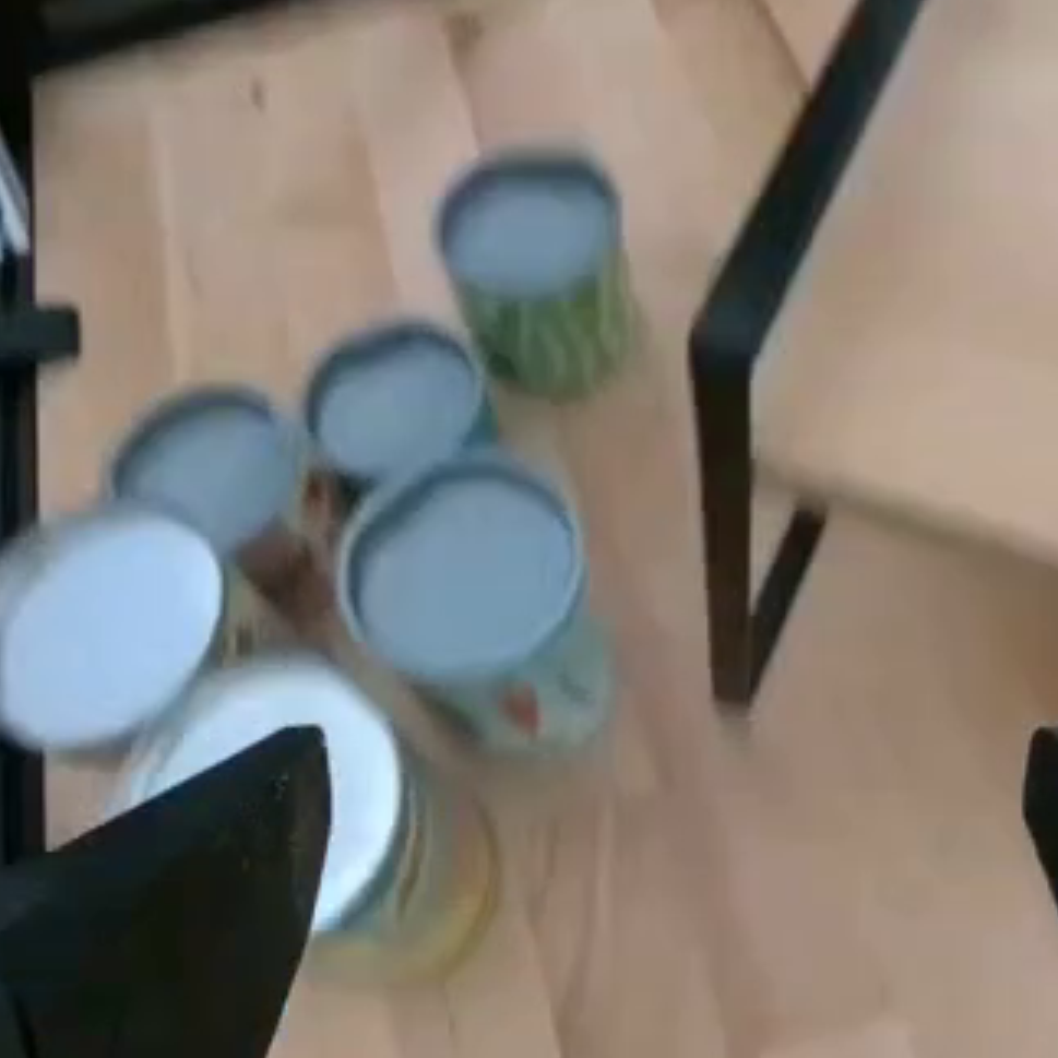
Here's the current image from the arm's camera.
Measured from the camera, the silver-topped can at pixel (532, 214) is 362 millimeters away.
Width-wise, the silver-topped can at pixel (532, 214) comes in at 57 millimeters.
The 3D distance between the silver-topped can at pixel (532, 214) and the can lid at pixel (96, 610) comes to 193 millimeters.
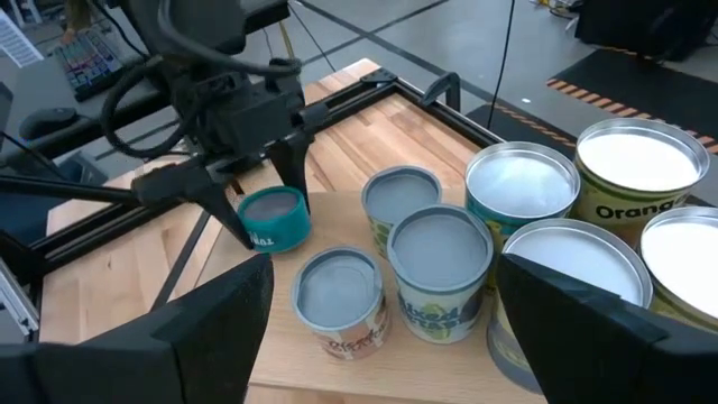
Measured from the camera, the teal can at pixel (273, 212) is 346 millimeters away.
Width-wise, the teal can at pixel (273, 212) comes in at 58 millimeters.
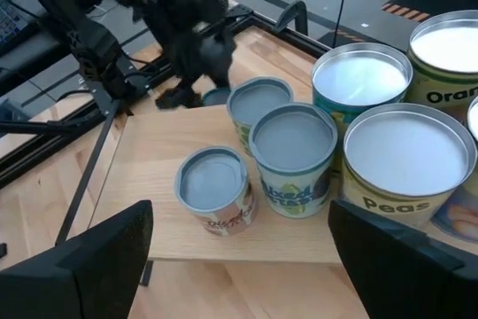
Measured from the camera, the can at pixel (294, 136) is 223 millimeters away.
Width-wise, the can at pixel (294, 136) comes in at 55 millimeters.
